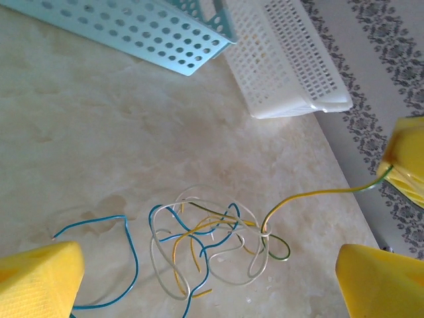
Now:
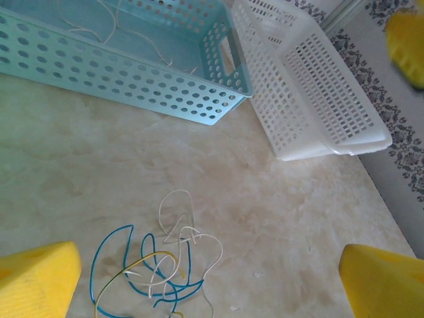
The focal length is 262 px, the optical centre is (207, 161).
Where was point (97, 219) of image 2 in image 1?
[71, 170]
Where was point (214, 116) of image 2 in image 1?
[193, 65]
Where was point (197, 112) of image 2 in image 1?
[175, 58]
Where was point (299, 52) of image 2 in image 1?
[268, 10]
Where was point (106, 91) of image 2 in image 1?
[71, 19]
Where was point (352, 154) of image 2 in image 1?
[325, 110]
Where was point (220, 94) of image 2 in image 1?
[203, 37]
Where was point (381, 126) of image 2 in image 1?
[343, 90]
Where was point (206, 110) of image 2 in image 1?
[185, 56]
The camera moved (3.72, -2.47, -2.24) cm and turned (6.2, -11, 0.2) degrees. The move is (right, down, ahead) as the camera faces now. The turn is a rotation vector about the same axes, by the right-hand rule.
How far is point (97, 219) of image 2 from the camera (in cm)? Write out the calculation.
Same point in image 1: (71, 170)
Lens distortion: small
With the camera's turn undone = (71, 170) rotated by (-6.2, 11, -0.2) degrees = (129, 197)
Disparity in x = 129 - 97 = 32 px
Pixels from centre = 129 - 207 = -78 px
Depth = (focal length · move right - pixels from centre · move ahead) / disparity = (262 · 3.72 - (-78) · (-2.24)) / 32 = (974.64 - 174.72) / 32 = 799.92 / 32 = 25.0 cm
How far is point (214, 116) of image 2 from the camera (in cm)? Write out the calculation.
Same point in image 1: (193, 65)
Lens distortion: small
With the camera's turn undone = (193, 65) rotated by (-6.2, 11, -0.2) degrees = (243, 95)
Disparity in x = 243 - 214 = 29 px
Pixels from centre = 243 - 207 = 36 px
Depth = (focal length · move right - pixels from centre · move ahead) / disparity = (262 · 3.72 - 36 · (-2.24)) / 29 = (974.64 - (-80.64)) / 29 = 1055.28 / 29 = 36.4 cm
